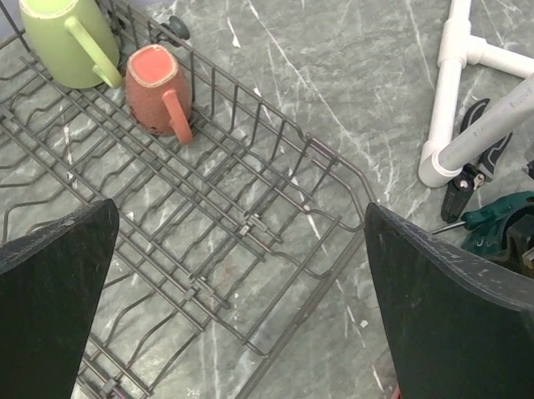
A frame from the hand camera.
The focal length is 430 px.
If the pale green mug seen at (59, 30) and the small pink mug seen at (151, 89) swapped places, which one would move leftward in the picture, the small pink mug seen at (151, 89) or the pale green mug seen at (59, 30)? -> the small pink mug
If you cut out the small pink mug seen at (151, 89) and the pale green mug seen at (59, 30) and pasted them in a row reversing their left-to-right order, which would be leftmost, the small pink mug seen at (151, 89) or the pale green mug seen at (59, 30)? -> the small pink mug
